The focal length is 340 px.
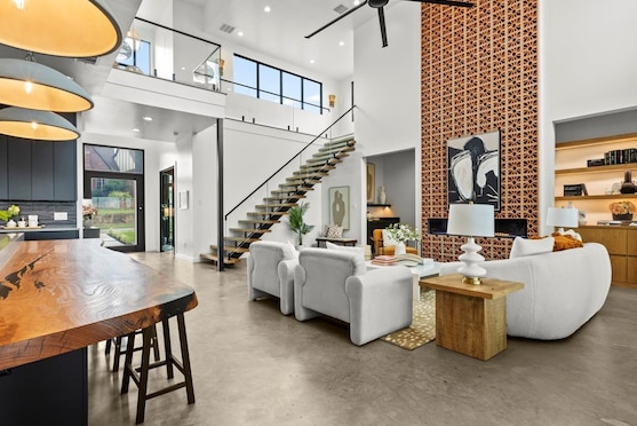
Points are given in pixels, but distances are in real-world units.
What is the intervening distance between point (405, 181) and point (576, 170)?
4890mm

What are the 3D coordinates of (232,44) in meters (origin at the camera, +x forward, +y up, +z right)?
(9.71, 4.85, -2.49)

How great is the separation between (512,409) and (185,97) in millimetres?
6822

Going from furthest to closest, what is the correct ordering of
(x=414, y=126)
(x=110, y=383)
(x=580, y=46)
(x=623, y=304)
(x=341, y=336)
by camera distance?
(x=414, y=126) > (x=580, y=46) > (x=623, y=304) > (x=341, y=336) > (x=110, y=383)

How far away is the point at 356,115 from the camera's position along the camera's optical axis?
898 cm

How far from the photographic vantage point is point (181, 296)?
1108mm

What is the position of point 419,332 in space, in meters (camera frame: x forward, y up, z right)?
(3.37, -1.17, 0.97)

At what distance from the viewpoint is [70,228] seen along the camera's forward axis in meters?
5.15

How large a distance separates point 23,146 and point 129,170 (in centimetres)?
484

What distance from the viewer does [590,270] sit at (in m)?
3.64

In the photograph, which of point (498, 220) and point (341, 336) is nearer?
point (341, 336)

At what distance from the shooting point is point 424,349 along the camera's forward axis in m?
2.98

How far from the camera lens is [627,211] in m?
5.60

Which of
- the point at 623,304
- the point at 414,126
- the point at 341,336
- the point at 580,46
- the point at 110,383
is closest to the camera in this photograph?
the point at 110,383

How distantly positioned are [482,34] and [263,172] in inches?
223

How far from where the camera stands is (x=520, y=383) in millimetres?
2437

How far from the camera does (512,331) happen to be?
328 cm

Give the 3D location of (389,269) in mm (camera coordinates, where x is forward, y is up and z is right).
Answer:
(3306, -545, 671)

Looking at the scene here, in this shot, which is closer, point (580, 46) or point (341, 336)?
point (341, 336)

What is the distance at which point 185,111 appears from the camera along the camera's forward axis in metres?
6.58

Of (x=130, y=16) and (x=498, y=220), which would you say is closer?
(x=130, y=16)

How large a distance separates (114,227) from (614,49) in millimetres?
11364

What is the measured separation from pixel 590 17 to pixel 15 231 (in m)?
9.08
